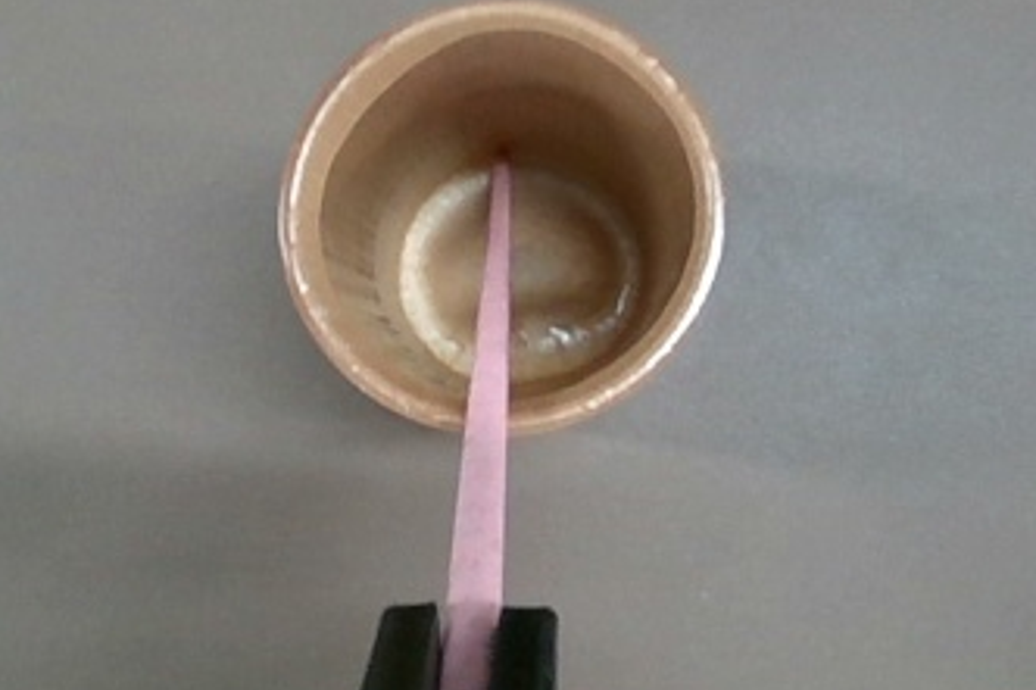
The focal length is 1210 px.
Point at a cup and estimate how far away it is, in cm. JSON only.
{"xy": [544, 88], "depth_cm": 26.0}
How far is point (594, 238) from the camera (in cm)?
33.1
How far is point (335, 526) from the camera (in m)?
0.336
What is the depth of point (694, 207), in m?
0.224
